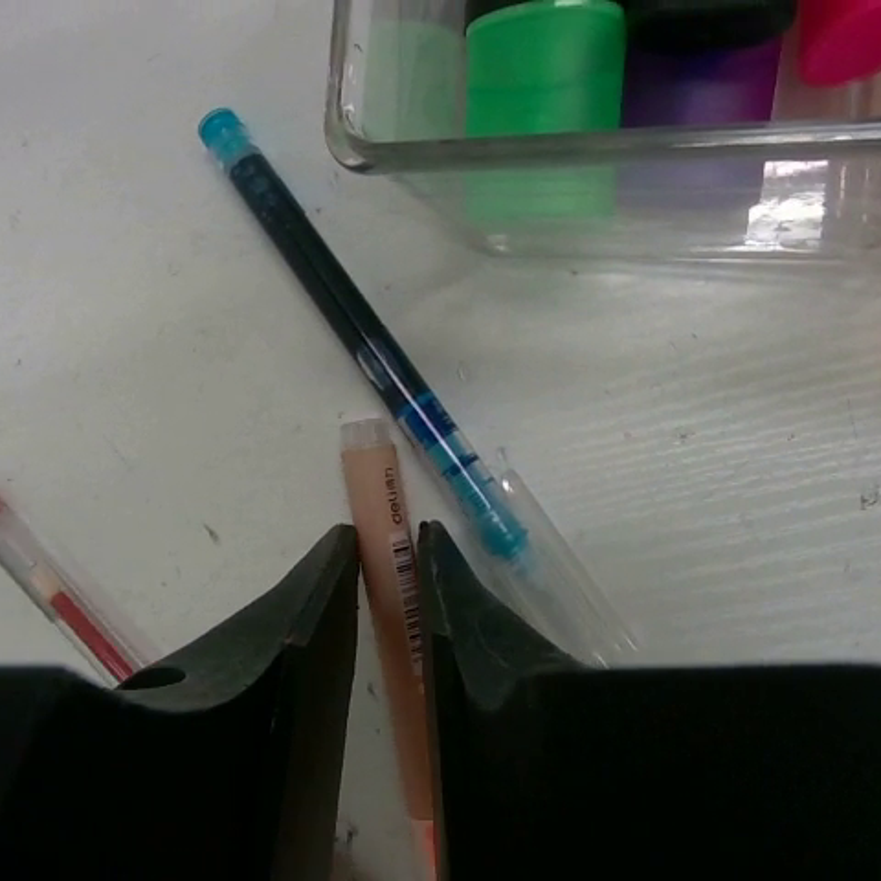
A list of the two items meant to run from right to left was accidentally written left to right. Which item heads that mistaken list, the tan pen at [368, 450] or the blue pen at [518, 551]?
the tan pen
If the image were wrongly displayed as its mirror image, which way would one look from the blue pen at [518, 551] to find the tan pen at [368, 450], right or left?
right
